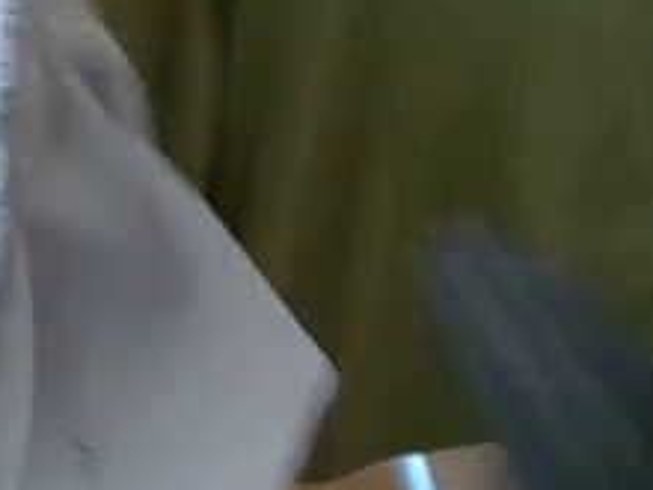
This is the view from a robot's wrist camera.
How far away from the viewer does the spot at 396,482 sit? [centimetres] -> ~109.7 centimetres
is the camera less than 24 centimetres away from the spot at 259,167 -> Nope
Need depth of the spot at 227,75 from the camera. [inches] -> ~18.0 inches
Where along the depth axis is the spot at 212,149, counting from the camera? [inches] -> ~19.1 inches
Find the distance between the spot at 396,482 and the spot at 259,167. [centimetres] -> ~68.9 centimetres
